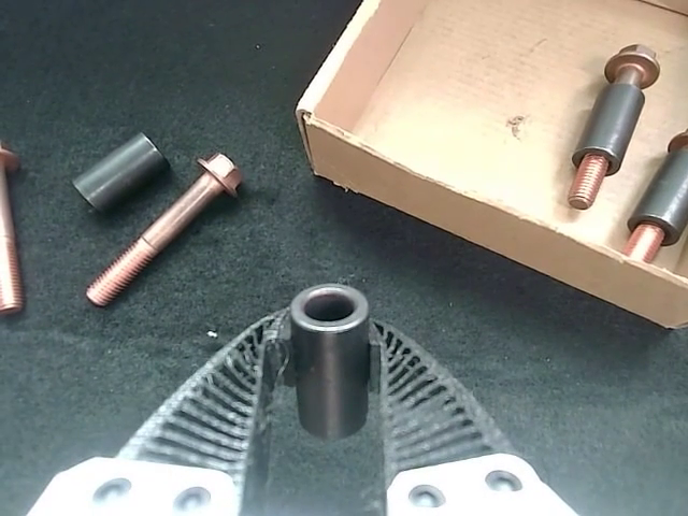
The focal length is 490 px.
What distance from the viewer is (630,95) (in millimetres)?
187

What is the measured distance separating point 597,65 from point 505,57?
3.9cm

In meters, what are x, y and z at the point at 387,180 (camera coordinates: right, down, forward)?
(0.017, -0.025, 0.175)

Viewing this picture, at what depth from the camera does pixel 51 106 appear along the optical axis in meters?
0.23

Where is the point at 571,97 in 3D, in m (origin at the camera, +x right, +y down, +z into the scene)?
(0.097, -0.065, 0.206)

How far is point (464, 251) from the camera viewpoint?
0.19 metres

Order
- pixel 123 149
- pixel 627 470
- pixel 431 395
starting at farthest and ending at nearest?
pixel 123 149
pixel 627 470
pixel 431 395

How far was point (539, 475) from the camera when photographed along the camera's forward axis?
15.9cm

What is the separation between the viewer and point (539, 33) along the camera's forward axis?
0.721 feet

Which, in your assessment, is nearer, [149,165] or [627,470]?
[627,470]

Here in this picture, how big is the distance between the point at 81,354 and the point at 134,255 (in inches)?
1.61

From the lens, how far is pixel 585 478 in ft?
0.52

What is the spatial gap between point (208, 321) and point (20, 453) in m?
0.08

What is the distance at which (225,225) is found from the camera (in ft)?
0.65

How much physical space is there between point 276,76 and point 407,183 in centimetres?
9.5

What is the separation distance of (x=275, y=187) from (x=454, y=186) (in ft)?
0.26

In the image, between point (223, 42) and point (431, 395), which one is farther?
point (223, 42)

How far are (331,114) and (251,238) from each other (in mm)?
58

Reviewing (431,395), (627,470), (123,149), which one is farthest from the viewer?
(123,149)

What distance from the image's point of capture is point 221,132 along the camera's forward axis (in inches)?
8.47

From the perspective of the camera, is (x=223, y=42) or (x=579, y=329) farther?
(x=223, y=42)

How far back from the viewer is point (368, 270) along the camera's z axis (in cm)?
18.9

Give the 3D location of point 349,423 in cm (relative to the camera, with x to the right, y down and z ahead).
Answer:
(0.3, 4.4, 12.4)
